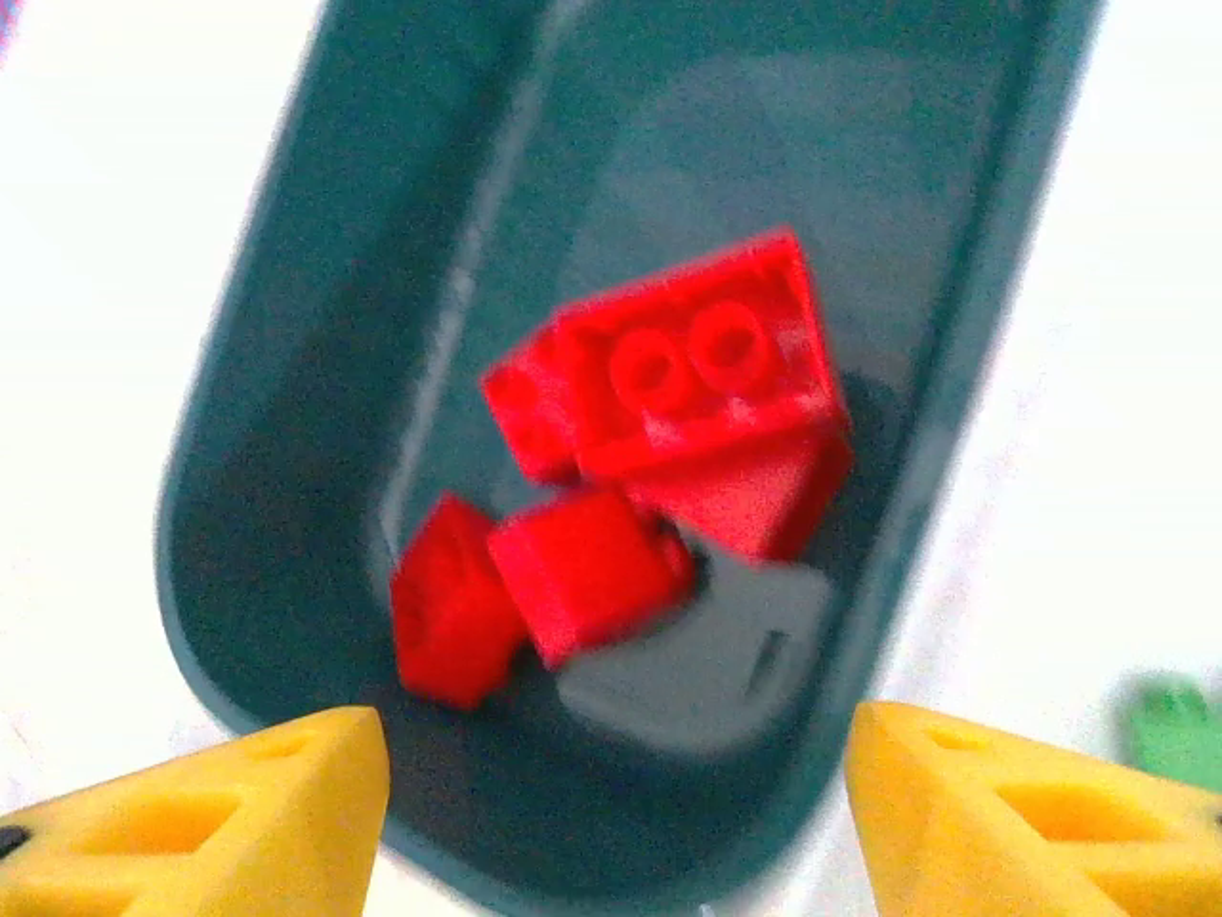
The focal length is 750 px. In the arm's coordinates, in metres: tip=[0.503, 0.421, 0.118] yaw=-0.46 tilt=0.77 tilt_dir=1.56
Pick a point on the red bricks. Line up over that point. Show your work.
Red bricks: at (650, 461)
Going straight down, the gripper lands at: (764, 689)
Gap right in the picture ≈ -0.007 m
Gap up in the picture ≈ 0.044 m
Picture right, in the arm's axes = (cos(yaw), sin(yaw)) = (cos(-0.46), sin(-0.46)) = (0.896, -0.444)
Picture up, in the arm's axes = (-sin(yaw), cos(yaw)) = (0.444, 0.896)
Move = gap right · picture right + gap up · picture up = -0.007 · (0.896, -0.444) + 0.044 · (0.444, 0.896) = (0.013, 0.043) m
Goal = tip + move = (0.503, 0.421) + (0.013, 0.043) = (0.516, 0.464) m
Distance to move = √(0.013² + 0.043²) = 0.045 m
Lined up to begin with (within 0.02 m)? 0.045 ≥ 0.02, so no
